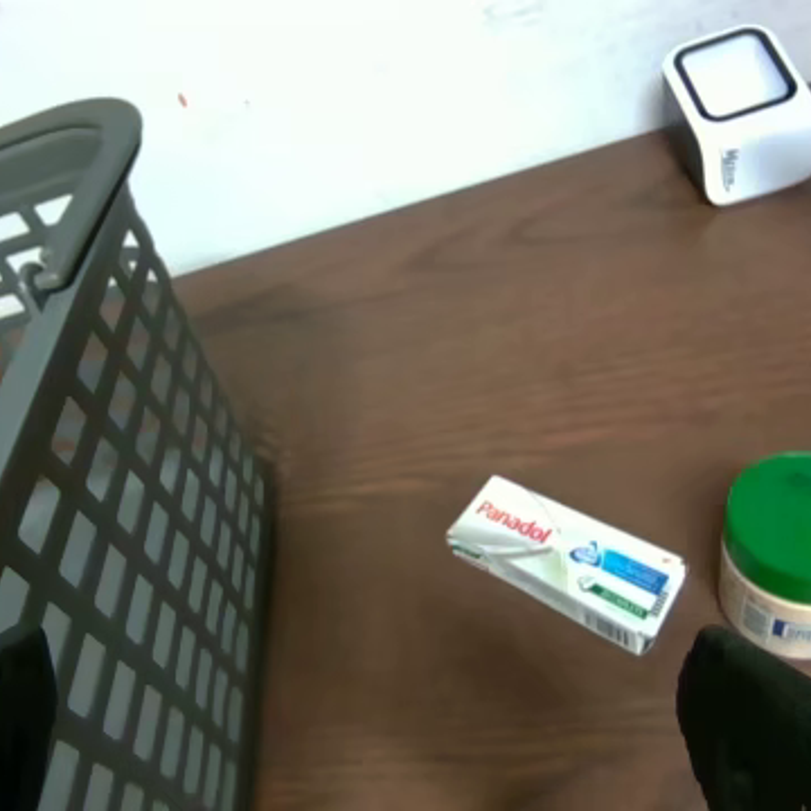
Prompt: What's the span of the white Panadol box along its longest direction, in inches? Round it. Answer in JSON.
Response: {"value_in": 5}

Prompt: The white Panadol box less wide than 0.9 inches? Answer in JSON.
Response: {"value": false}

Prompt: Work out how far the white Panadol box is from the camera's viewpoint. (in inches) Round it. Answer in JSON.
Response: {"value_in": 15}

Prompt: checking depth order, the green-lidded jar or the white barcode scanner nearer the camera? Answer in JSON.
Response: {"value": "green-lidded jar"}

